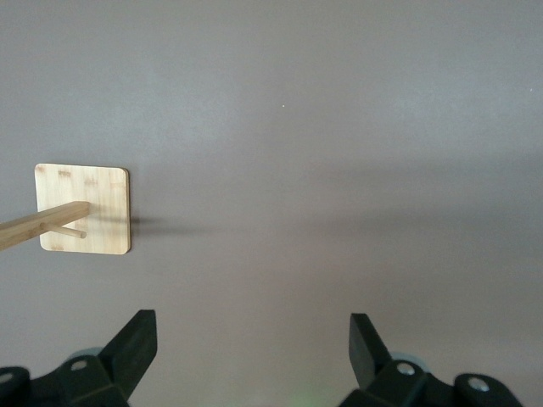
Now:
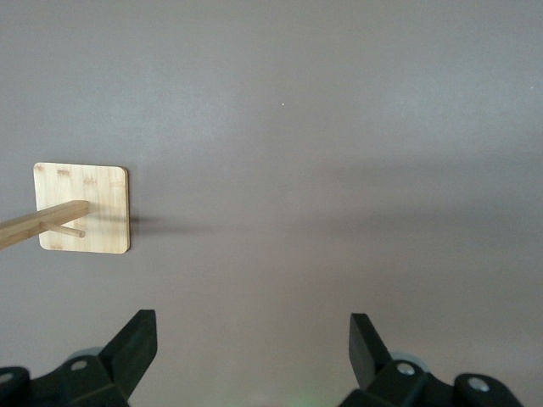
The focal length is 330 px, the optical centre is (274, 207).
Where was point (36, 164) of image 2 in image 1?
[38, 165]
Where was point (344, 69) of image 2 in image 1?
[345, 71]
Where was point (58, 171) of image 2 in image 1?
[60, 172]
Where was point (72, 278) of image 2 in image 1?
[73, 279]
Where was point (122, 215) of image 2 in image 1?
[123, 216]
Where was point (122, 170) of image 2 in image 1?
[123, 171]
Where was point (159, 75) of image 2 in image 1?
[160, 76]
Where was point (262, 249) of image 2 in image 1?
[262, 250]
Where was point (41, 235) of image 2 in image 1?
[41, 236]
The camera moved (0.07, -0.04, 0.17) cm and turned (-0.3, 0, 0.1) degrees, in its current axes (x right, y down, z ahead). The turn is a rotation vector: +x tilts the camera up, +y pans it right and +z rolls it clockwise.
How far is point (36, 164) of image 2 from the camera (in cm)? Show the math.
Same point in image 1: (38, 165)
Lens distortion: small
Without the rotation = (38, 165) rotated by (0.3, 0, -0.1) degrees = (38, 164)
Shift in x = 38 - 36 = 2 px, too small to triangulate
Estimated depth ≈ 57.1 cm
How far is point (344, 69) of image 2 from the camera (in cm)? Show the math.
Same point in image 1: (345, 71)
Lens distortion: small
Without the rotation = (345, 71) rotated by (0.3, 0, -0.1) degrees = (345, 69)
Shift in x = 345 - 344 = 1 px, too small to triangulate
Estimated depth ≈ 55.7 cm
